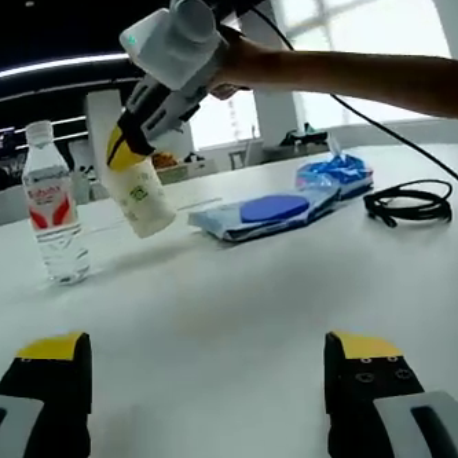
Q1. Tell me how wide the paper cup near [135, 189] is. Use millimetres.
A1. 58 mm

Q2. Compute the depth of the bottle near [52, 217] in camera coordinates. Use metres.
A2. 0.270 m

